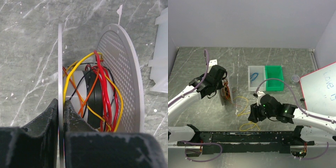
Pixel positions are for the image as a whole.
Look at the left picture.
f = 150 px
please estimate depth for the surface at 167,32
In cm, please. The depth is 30.2 centimeters.
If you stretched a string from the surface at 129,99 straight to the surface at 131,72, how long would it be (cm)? It comes to 2.4 centimeters.
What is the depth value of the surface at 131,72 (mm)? Looks like 136 millimeters.
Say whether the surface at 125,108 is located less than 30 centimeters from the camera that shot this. yep
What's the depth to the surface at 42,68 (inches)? Depth: 11.8 inches.
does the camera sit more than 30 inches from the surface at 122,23 nope
